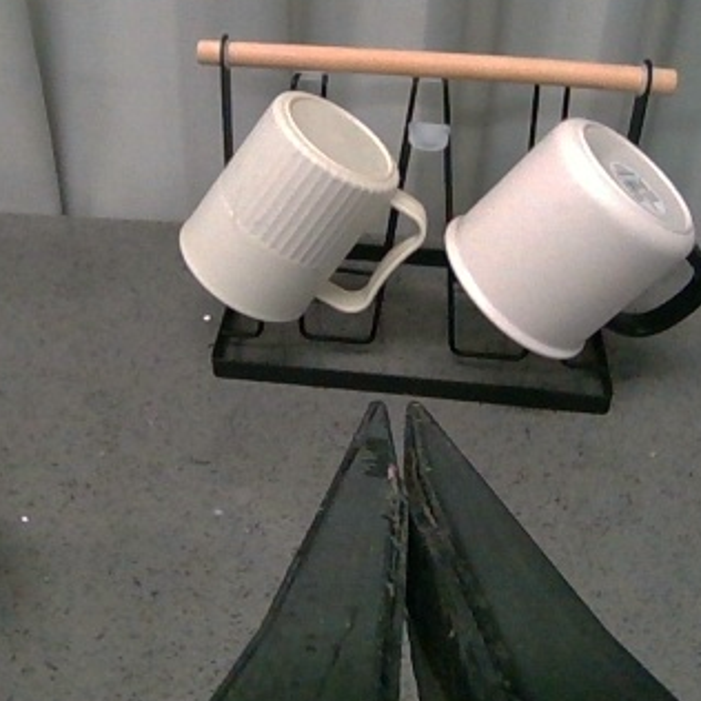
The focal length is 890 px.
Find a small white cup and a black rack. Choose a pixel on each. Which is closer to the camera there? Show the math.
Small white cup: at (311, 180), depth ≈ 41.8 cm
Black rack: at (380, 349), depth ≈ 53.0 cm
Compare the depths: 41.8 < 53.0
Closer: small white cup
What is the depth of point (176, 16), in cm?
56.9
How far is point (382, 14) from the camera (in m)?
0.567
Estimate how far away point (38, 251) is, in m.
0.623
